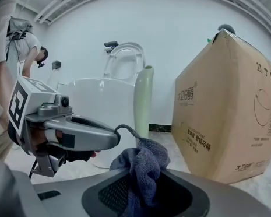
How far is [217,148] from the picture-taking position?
0.211 m

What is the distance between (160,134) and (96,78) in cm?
87.3

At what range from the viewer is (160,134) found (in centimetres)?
95.0

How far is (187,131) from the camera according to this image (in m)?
0.476

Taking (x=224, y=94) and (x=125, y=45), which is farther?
(x=125, y=45)

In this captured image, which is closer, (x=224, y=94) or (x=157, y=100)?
(x=224, y=94)

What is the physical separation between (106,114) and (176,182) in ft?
1.054

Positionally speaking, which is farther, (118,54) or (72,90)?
(118,54)

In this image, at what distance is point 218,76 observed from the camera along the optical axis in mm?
235

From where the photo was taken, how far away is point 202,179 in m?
0.047

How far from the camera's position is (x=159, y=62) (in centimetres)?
99.5

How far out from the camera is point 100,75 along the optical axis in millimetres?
1157

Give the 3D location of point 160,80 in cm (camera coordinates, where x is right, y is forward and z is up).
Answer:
(28.6, 100.5, 33.1)

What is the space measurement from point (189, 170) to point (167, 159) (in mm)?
457

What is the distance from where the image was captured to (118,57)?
86.6cm

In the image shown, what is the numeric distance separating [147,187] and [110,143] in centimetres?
7.7

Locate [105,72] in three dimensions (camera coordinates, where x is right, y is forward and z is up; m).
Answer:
(-0.275, 0.802, 0.334)
